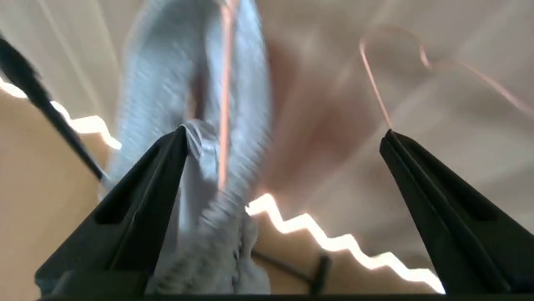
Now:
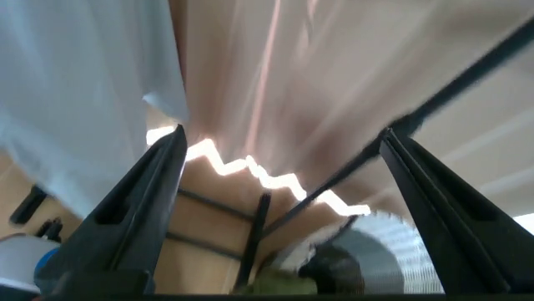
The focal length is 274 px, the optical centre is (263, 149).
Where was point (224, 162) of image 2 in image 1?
[284, 219]
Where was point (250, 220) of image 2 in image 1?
[308, 281]
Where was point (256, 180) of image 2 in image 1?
[315, 241]
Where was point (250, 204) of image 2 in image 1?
[310, 265]
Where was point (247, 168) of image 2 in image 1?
[306, 227]
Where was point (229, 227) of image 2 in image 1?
[289, 288]
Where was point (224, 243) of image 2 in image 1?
out of view
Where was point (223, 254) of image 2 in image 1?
out of view
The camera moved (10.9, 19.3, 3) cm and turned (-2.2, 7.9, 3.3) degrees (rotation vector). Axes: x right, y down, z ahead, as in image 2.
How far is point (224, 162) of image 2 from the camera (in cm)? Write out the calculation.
In image 1: (284, 219)
Lens distortion: small
Corrected for the turn = (284, 219) rotated by (2.2, -7.9, -3.3) degrees = (250, 208)
Disparity in y = 208 - 162 = 46 px
Pixels from centre = 208 - 149 = 59 px
Depth = (focal length * move down - pixels from centre * move ahead) / disparity = (274 * 19.3 - 59 * 3) / 46 = (5288.2 - 177) / 46 = 5111.2 / 46 = 111.1 cm
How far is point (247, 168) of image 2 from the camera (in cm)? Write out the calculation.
In image 1: (306, 227)
Lens distortion: small
Corrected for the turn = (306, 227) rotated by (2.2, -7.9, -3.3) degrees = (272, 213)
Disparity in y = 213 - 168 = 45 px
Pixels from centre = 213 - 149 = 64 px
Depth = (focal length * move down - pixels from centre * move ahead) / disparity = (274 * 19.3 - 64 * 3) / 45 = (5288.2 - 192) / 45 = 5096.2 / 45 = 113.2 cm
